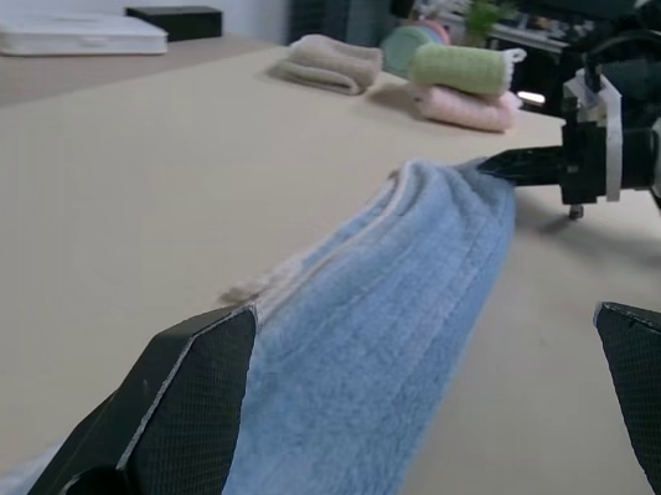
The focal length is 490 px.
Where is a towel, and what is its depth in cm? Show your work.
Location: (324, 63)
Opposite edges: (289, 54), (377, 75)
Size in the image = sqrt((377 - 289)^2 + (75 - 54)^2) = 90 px
Physical size ≈ 11.9 cm
Distance = focal length * physical size / size in the image = 490 * 11.9 / 90 = 64.8 cm
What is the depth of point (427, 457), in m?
0.193
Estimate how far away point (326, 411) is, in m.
0.191
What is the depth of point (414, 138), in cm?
53.9
